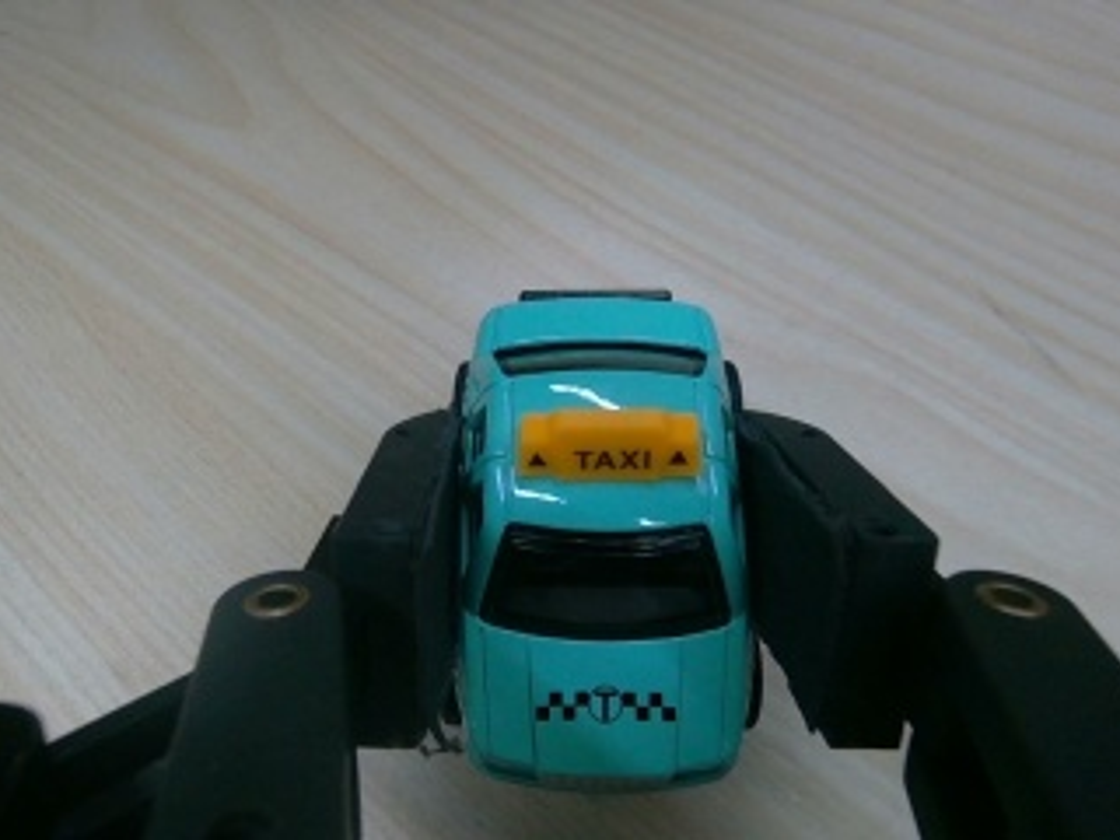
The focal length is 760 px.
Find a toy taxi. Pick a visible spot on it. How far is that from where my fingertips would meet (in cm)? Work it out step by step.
Where the fingertips would meet: at (594, 463), depth ≈ 11.2 cm
Toy taxi: at (600, 540), depth ≈ 7.9 cm
Forward = object depth - fingertip depth = 7.9 - 11.2 = -3.3 cm
Right of the fingertips ≈ -0.2 cm
Down from the fingertips ≈ 0.6 cm
Total distance = √(forward² + right² + down²) = √((-3.3)² + (-0.2)² + 0.6²) = 3.4 cm
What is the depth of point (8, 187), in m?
0.169
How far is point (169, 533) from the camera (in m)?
0.133
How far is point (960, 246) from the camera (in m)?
0.154
